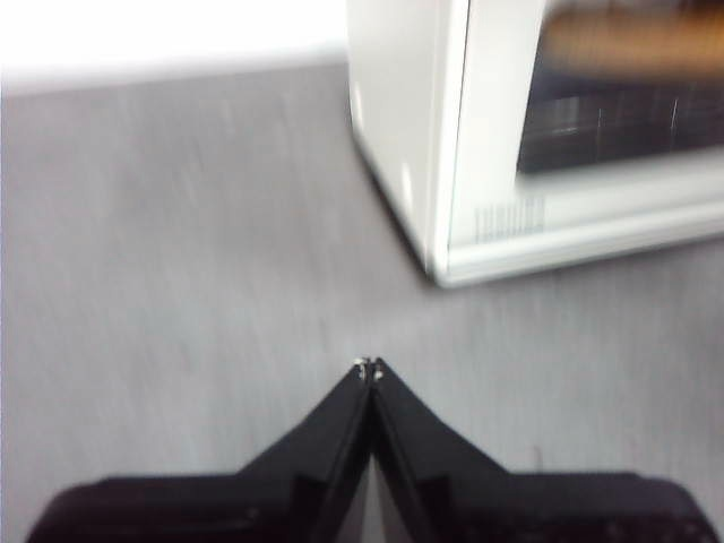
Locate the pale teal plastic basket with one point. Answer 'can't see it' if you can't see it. can't see it
Give the depth of the surface at (137, 283) relative to the camera. 0.319 meters
Is an oven visible? (Y/N) Y
What's the range from the camera to the surface at (139, 108)? 0.547 meters
